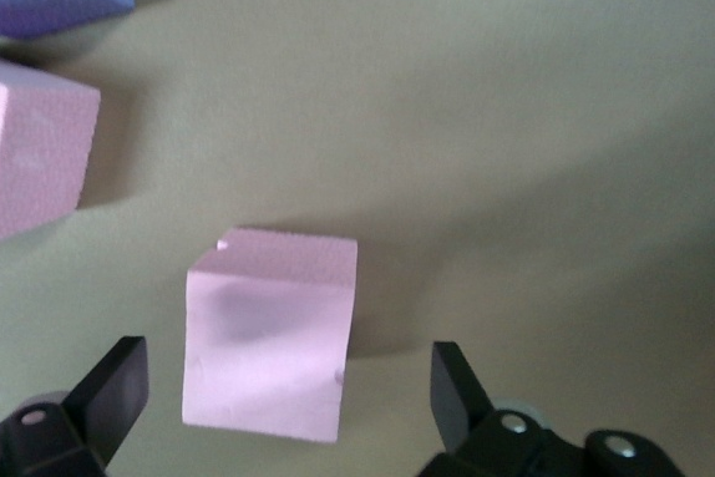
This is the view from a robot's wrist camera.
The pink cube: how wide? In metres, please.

About 0.058 m.

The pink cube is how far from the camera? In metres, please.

About 0.168 m.

